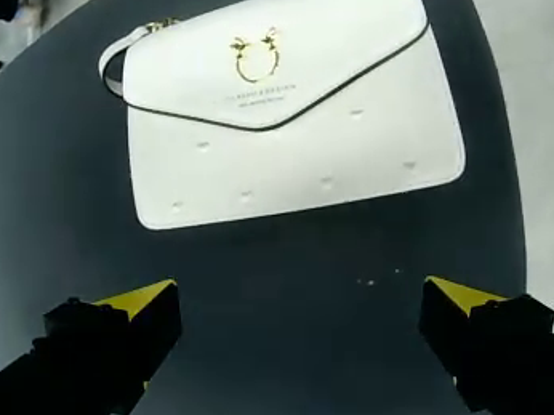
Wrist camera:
Going straight from the spot at pixel column 370, row 159 to the gold clasp at column 258, row 55 covers 81 millimetres.
From the viewpoint of this photo, the gold clasp at column 258, row 55 is 167 millimetres away.
Looking through the camera, the spot at pixel column 52, row 12 is about 1196 millimetres away.
The 3D distance between the spot at pixel column 489, row 101 and the bag at column 289, row 108 comes to 145 millimetres.
Between the spot at pixel column 489, row 101 and the spot at pixel column 370, row 159, the nearer to the camera turns out to be the spot at pixel column 370, row 159.
